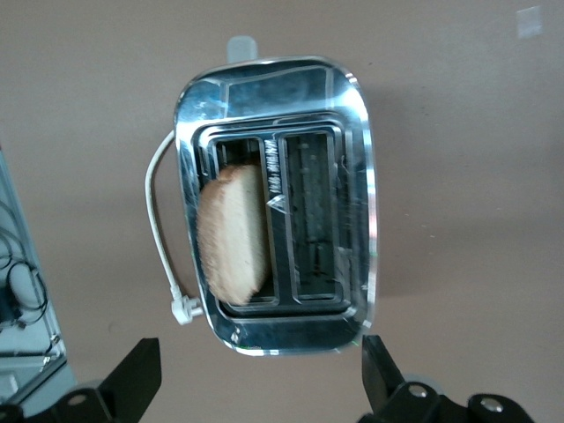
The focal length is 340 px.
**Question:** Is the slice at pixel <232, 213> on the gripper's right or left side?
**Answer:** Left.

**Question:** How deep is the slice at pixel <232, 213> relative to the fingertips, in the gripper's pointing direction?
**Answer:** 85 millimeters.

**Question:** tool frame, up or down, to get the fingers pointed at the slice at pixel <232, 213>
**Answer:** Up.

